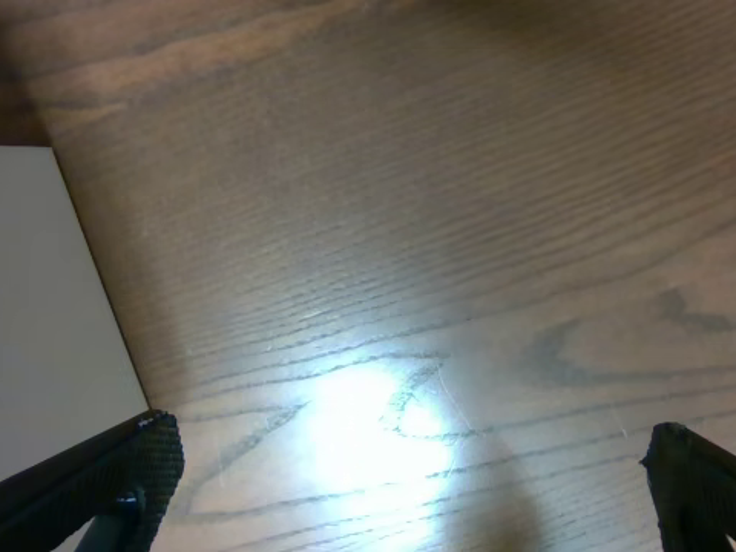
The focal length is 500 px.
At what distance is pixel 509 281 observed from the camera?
26.2 cm

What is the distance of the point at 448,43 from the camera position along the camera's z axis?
0.239 metres

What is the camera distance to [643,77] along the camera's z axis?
0.768ft

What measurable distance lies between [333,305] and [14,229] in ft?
0.478

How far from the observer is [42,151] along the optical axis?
0.856ft

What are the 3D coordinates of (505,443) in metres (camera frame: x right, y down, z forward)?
(0.080, 0.098, 0.283)

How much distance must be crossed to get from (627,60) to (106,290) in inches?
11.68

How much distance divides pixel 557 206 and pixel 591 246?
2.8 centimetres

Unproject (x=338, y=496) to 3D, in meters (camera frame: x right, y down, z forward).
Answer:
(-0.017, 0.132, 0.300)

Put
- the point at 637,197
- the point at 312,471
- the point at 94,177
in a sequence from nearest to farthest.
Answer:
the point at 637,197
the point at 94,177
the point at 312,471

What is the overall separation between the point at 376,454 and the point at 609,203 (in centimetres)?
19.1

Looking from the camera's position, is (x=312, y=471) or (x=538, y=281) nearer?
(x=538, y=281)

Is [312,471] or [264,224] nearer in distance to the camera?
[264,224]

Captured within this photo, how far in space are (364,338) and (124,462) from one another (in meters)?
0.196

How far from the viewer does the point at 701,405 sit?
268 mm

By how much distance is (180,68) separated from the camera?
0.253 m

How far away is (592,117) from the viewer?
0.240 meters

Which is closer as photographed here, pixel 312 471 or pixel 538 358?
pixel 538 358

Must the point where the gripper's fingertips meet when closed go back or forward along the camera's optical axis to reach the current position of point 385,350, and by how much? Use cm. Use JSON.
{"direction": "forward", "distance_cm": 18.2}

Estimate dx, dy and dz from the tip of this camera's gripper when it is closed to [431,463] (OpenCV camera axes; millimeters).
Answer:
(30, 76, 195)

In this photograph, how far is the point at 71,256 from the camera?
0.848 feet

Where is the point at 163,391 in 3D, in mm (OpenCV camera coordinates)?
(-116, 66, 293)

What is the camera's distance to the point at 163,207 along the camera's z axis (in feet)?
0.884

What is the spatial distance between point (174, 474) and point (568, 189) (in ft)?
0.726

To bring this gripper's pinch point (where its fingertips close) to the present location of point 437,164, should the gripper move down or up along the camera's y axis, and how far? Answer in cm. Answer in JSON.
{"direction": "up", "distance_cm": 9.1}

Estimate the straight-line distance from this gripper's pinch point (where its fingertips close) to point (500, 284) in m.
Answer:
0.183

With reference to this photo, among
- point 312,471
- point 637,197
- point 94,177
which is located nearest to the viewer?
point 637,197
